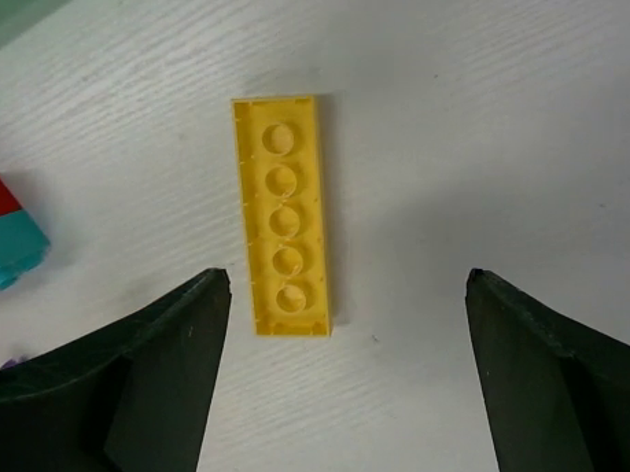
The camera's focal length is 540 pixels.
the yellow plate at <283, 213> L/R:
left
fingertips to the yellow plate at <283, 213> along approach axis:
53 mm
